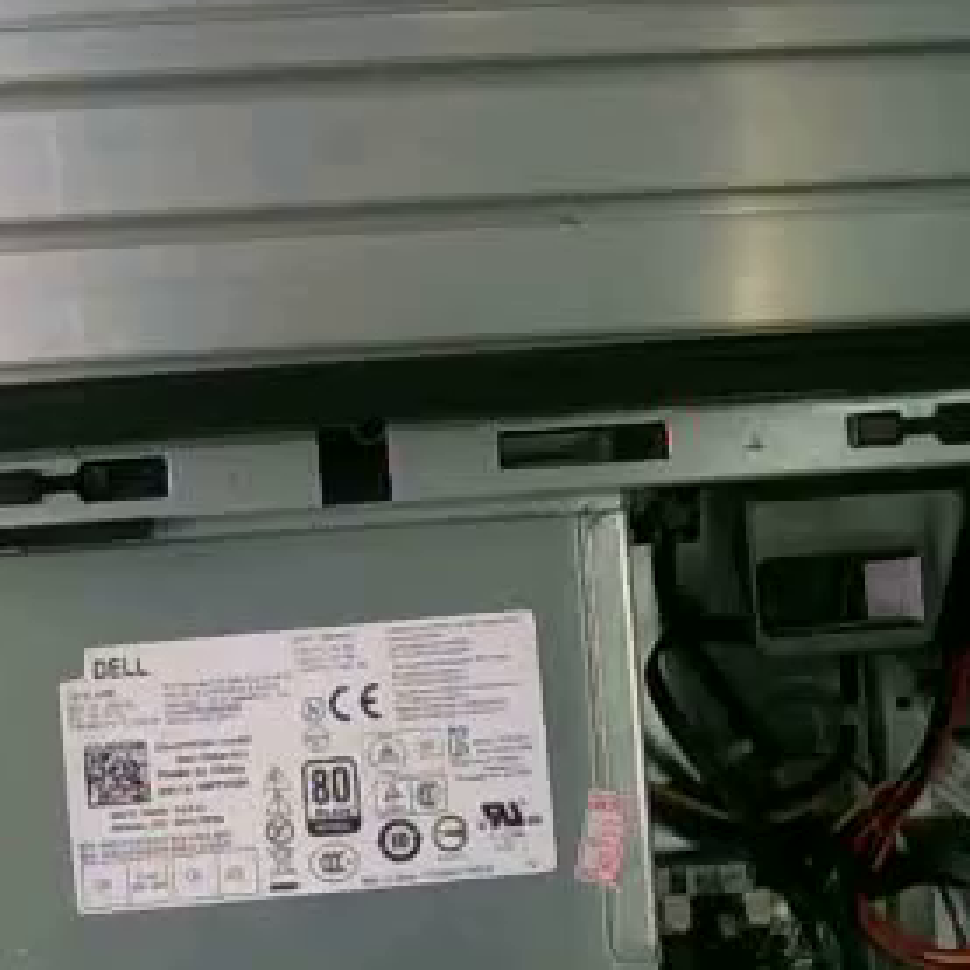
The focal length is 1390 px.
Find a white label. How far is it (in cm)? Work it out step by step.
Position in the image: (320, 758)
Endpoints: (69, 784), (543, 742)
Apparent span = sqrt((543 - 69)^2 + (784 - 742)^2) = 476 px
True span ≈ 7.7 cm
Distance from the camera = focal length * true span / apparent span = 1390 * 7.7 / 476 = 22.5 cm
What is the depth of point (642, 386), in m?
0.215
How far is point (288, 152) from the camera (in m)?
0.386
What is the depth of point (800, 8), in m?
0.391
